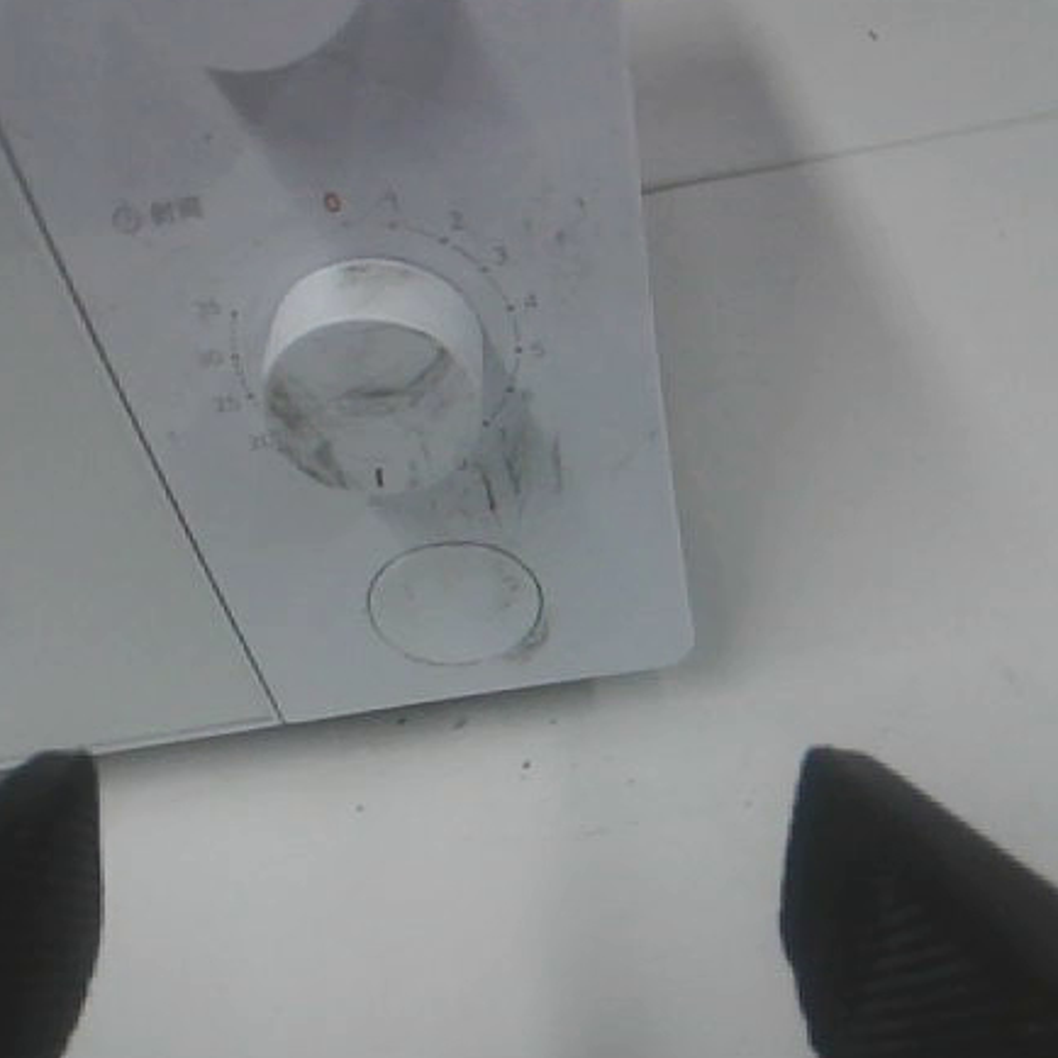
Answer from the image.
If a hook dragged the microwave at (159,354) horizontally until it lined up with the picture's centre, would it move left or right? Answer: right
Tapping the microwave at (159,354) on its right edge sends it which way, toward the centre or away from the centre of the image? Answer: away from the centre
